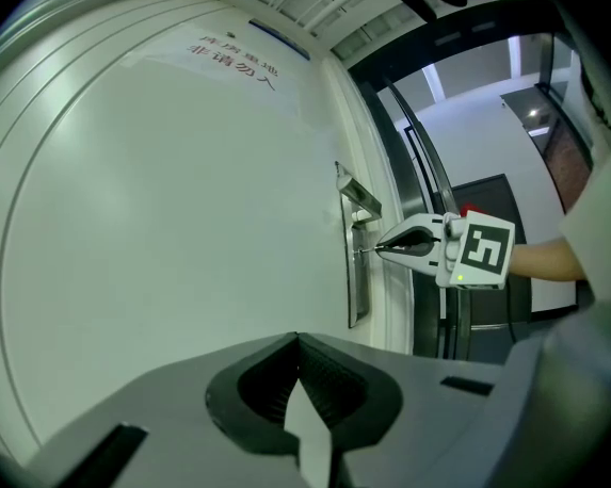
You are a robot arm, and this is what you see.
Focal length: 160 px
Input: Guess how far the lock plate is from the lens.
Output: It's roughly 27.6cm from the lens.
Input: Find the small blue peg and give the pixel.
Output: This photo doesn't show any small blue peg.
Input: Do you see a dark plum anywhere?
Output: no
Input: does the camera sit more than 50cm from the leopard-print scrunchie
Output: The camera can't see the leopard-print scrunchie from here.
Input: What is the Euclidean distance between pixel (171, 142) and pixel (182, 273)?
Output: Around 14.1cm, point to point.
